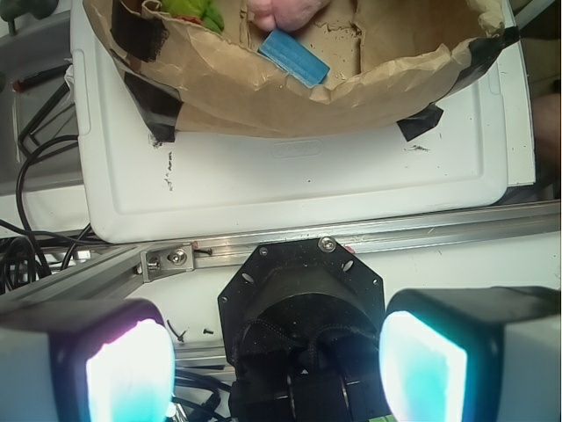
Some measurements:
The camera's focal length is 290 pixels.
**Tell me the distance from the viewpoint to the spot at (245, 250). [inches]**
11.1 inches

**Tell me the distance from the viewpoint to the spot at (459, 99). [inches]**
11.0 inches

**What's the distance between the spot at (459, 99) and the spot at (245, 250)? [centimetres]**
26.4 centimetres

